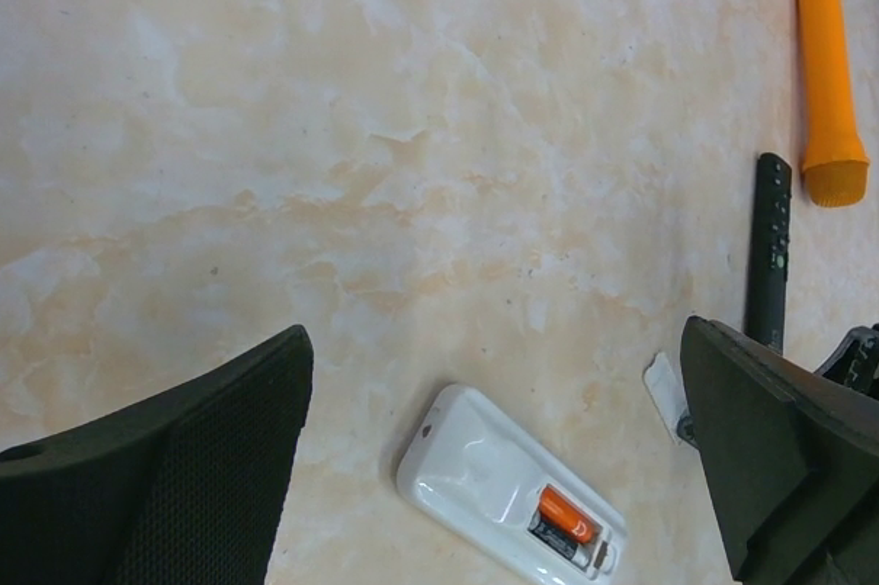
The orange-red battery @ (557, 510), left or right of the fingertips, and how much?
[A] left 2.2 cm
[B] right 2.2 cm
[B]
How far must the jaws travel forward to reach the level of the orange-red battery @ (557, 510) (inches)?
0.4 in
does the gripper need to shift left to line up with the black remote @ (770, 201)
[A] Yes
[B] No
[B]
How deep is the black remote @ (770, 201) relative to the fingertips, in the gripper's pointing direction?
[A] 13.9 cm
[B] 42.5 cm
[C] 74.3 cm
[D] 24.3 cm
[D]
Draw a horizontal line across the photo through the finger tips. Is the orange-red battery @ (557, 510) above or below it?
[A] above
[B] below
[B]
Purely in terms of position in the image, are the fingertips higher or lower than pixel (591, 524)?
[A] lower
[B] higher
[B]
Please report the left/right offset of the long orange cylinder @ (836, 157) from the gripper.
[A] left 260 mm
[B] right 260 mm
[B]
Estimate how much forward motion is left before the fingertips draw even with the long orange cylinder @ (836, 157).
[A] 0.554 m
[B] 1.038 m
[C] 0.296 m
[C]
